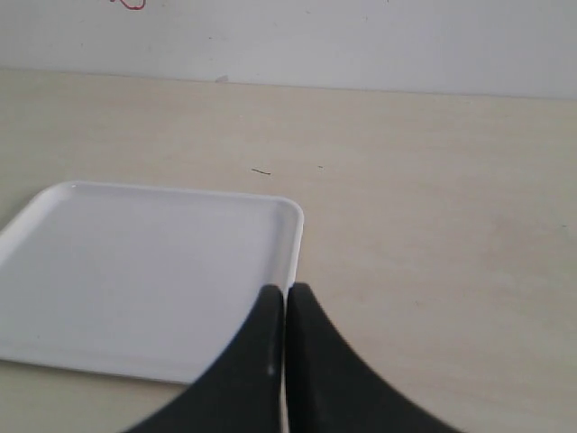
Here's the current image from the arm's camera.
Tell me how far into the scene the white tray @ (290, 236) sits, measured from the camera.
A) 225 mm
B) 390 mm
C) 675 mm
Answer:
B
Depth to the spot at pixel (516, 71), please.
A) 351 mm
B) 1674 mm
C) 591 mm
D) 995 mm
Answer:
C
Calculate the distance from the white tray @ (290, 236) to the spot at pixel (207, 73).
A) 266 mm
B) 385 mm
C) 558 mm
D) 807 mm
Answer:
B
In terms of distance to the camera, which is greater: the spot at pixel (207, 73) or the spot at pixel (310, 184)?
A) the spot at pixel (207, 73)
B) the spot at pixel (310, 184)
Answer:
A
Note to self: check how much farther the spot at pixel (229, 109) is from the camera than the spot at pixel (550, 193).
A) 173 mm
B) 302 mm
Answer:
A
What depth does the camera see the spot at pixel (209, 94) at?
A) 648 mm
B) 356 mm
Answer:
A
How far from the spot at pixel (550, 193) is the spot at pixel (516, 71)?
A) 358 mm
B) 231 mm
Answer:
B
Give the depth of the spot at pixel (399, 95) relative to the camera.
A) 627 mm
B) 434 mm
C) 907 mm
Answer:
A
